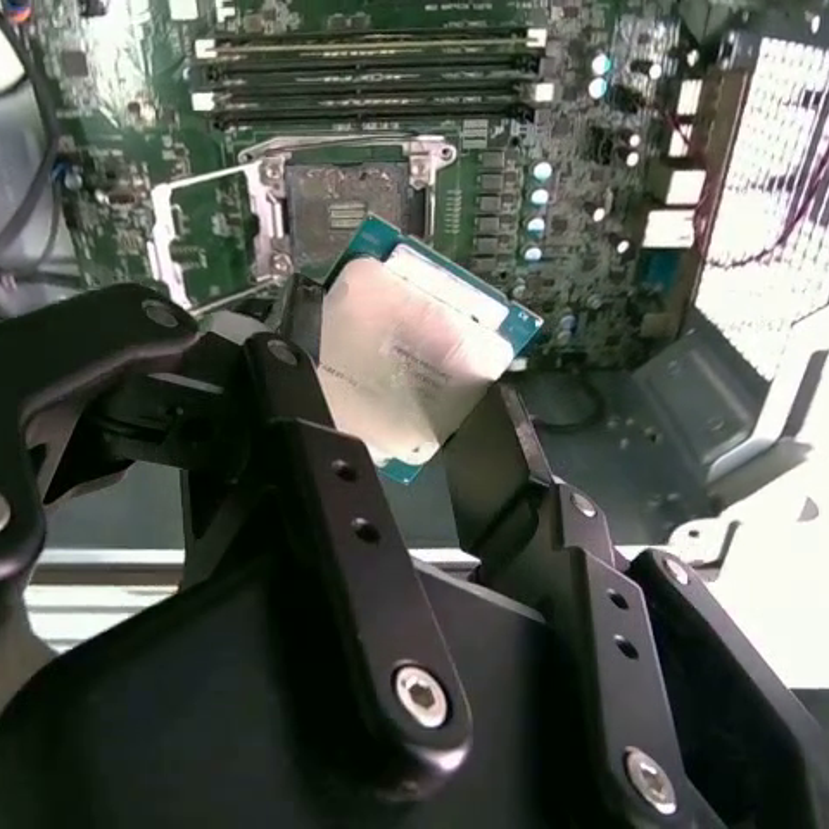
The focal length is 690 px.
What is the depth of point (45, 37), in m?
0.301
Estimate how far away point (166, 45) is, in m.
0.302
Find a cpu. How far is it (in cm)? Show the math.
Location: (413, 342)
Edges: (322, 306), (475, 403)
Size in the image = √((475 - 322)² + (403 - 306)²) = 181 px
Actual size ≈ 4.3 cm
Depth = focal length × actual size / size in the image = 690 × 4.3 / 181 = 16.4 cm
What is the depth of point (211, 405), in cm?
10.9
